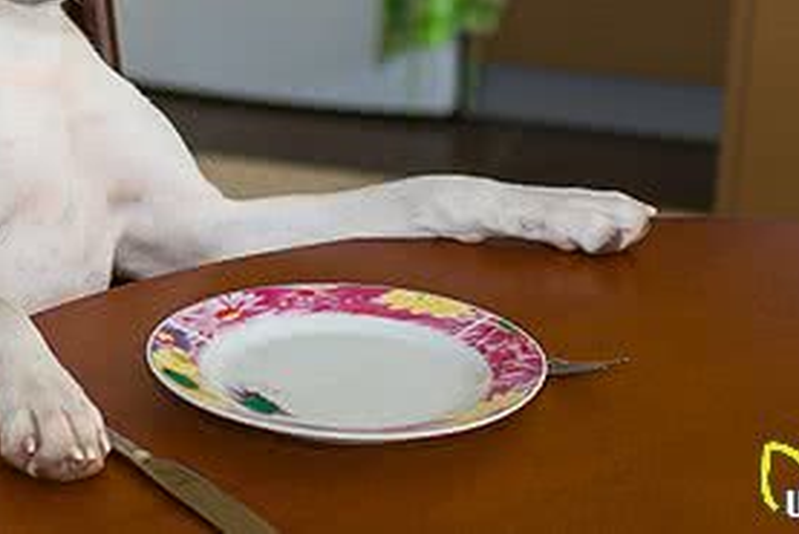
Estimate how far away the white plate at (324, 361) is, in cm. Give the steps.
Edges: (146, 361), (550, 361)
Actual size ≈ 21.9 cm
Size in the image = 550 - 146 = 404 px
Focal length ≈ 2310 px
Depth = focal length × actual size / size in the image = 2310 × 21.9 / 404 = 125.2 cm
